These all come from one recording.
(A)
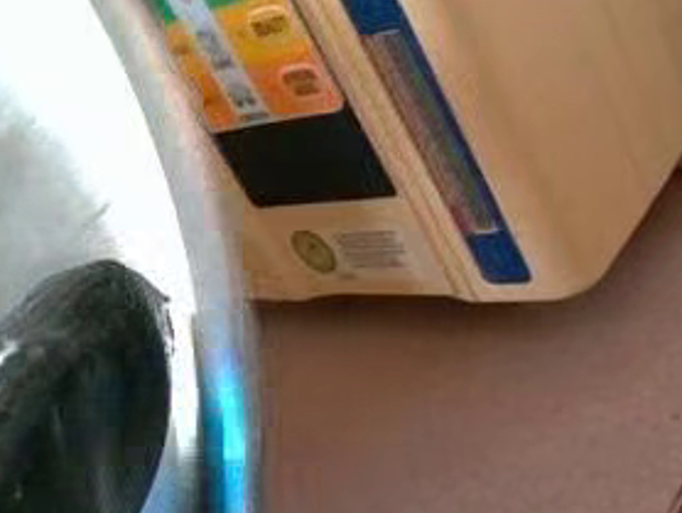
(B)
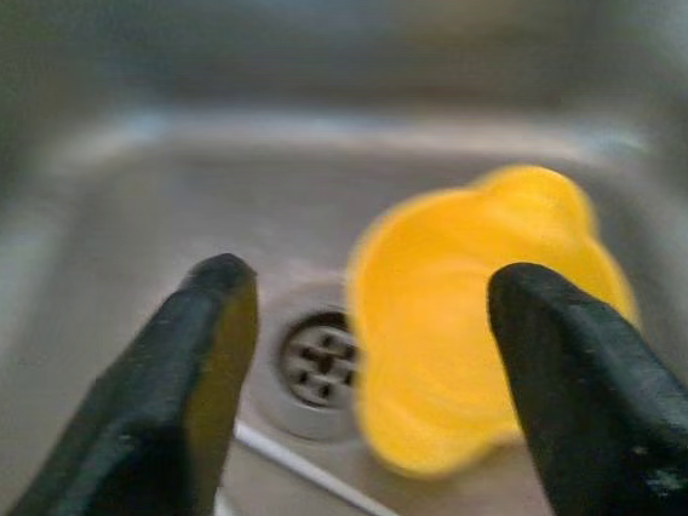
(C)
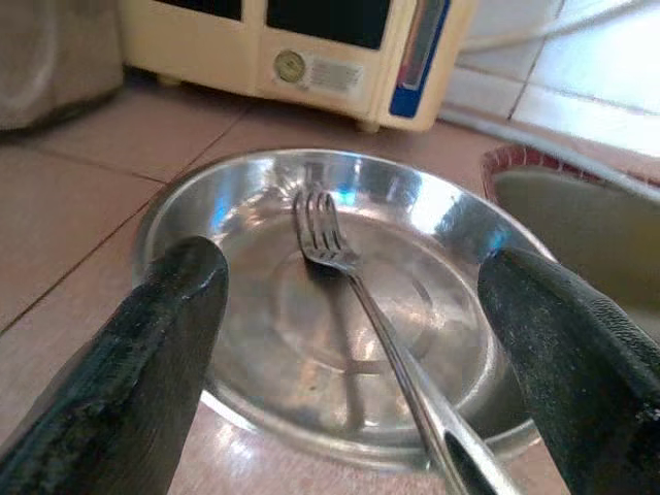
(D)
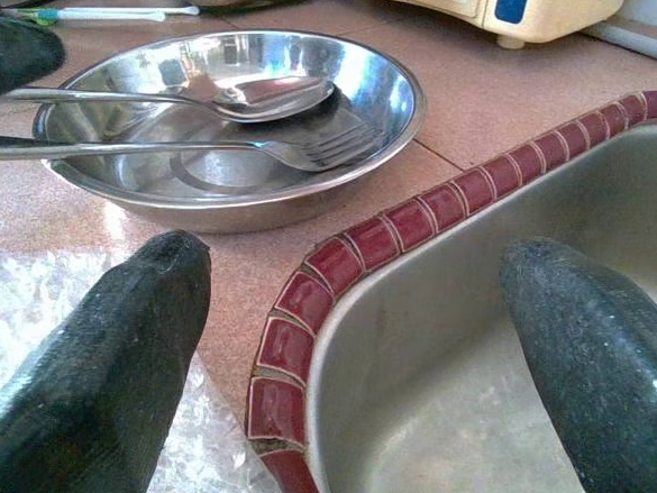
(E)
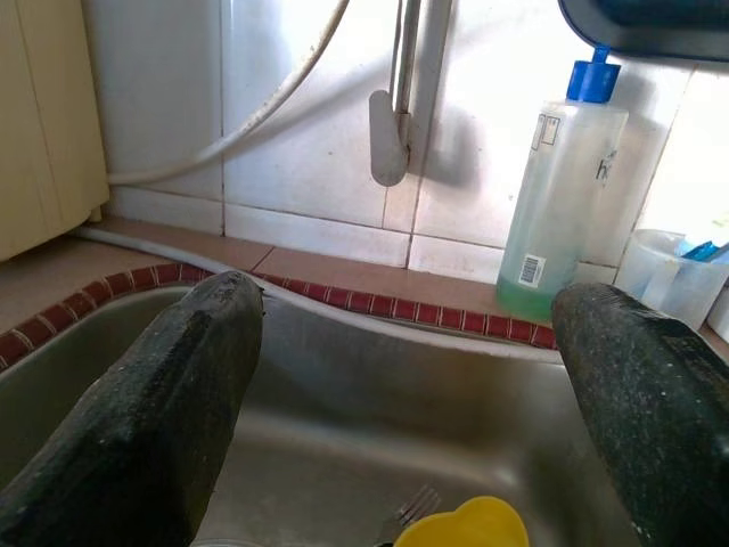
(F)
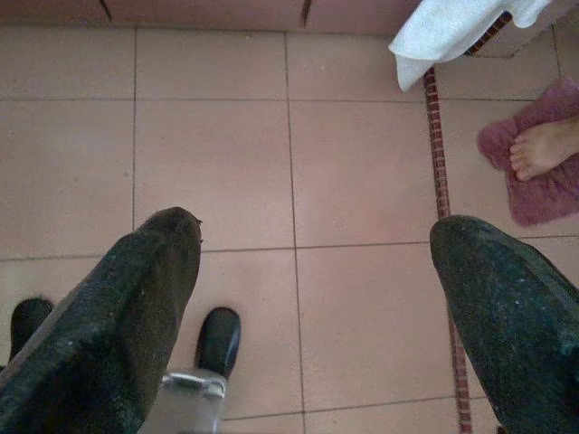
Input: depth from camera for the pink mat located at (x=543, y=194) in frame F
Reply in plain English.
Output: About 74.0 cm from the camera.
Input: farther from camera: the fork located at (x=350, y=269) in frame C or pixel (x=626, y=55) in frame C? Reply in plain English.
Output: Looks like pixel (x=626, y=55) in frame C.
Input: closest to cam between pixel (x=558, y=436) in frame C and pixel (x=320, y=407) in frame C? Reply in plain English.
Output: Should be pixel (x=558, y=436) in frame C.
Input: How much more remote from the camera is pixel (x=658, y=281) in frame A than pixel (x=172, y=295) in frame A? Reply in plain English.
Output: by 22.1 cm
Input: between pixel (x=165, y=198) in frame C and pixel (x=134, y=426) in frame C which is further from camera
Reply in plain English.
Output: Pixel (x=165, y=198) in frame C is the more distant one.
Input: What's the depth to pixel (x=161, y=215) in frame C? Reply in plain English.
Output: That's 16.1 cm.
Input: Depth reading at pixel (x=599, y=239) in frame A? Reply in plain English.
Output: Roughly 30.2 cm.
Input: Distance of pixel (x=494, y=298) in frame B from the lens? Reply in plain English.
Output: Roughly 10.0 cm from the viewpoint.
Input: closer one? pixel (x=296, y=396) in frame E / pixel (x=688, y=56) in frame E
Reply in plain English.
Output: Closer: pixel (x=688, y=56) in frame E
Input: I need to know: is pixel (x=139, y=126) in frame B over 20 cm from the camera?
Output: Yep
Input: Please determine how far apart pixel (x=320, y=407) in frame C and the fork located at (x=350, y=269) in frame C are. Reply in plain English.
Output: roughly 6.8 cm
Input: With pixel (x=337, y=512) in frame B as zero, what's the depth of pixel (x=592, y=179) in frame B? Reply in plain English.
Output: Roughly 6.5 cm.
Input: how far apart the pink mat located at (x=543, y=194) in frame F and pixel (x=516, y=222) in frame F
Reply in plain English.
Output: roughly 7.8 cm
